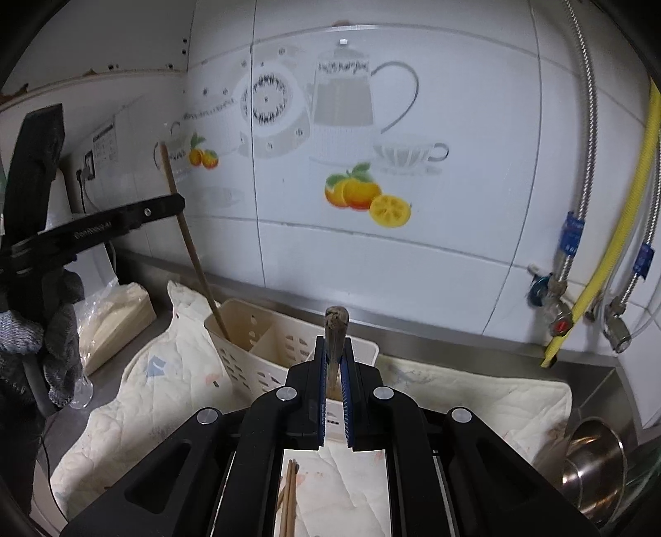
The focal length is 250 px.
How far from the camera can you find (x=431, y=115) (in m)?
0.197

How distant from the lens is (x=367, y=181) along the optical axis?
25.8cm

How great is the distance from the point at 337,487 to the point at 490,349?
0.261 meters

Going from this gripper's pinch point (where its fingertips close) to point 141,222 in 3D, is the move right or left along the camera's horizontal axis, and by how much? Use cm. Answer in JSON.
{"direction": "left", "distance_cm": 13.5}

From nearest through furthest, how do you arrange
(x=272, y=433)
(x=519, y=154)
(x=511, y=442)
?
(x=272, y=433) → (x=519, y=154) → (x=511, y=442)

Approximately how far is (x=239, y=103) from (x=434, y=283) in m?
0.335

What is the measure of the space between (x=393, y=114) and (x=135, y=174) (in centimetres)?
49.3

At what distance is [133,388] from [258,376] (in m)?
0.273

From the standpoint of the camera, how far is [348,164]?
0.255 m

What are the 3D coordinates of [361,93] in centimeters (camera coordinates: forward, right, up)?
(20.8, 3.2, 19.2)

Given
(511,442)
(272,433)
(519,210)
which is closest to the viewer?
(272,433)

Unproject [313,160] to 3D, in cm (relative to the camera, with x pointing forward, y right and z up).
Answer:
(26.5, -1.9, 13.7)

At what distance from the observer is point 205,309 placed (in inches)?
15.55

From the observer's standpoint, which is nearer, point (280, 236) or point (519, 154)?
point (519, 154)

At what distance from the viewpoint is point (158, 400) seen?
1.007 feet

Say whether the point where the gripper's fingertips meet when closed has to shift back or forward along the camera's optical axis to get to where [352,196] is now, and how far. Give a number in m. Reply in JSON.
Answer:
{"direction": "forward", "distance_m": 0.144}

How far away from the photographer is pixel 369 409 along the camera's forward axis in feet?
0.234

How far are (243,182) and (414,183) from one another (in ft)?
0.715

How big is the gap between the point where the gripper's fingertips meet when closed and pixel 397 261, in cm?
19.2

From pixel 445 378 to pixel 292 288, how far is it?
0.259 meters

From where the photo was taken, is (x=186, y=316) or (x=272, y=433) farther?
(x=186, y=316)

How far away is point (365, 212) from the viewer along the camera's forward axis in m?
0.277

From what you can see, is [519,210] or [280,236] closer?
[519,210]

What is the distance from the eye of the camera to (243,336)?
12.46 inches

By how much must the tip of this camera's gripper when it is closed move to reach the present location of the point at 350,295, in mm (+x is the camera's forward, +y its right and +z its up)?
(215, 26, 16)

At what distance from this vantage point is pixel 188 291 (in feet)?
1.308

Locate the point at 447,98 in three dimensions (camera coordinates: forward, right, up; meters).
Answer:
(0.181, 0.115, 0.179)
